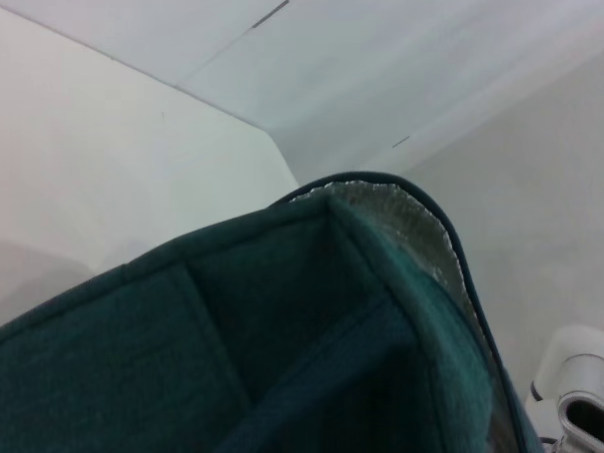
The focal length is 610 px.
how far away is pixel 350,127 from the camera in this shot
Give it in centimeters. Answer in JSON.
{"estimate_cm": 102.6}
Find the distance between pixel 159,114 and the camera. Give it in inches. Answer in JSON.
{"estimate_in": 22.4}
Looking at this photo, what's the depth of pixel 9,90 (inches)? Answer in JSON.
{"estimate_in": 14.9}
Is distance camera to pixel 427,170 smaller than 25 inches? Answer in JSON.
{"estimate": false}
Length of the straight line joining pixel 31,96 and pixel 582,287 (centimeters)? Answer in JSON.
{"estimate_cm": 136.5}
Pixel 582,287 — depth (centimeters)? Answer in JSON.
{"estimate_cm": 145.3}
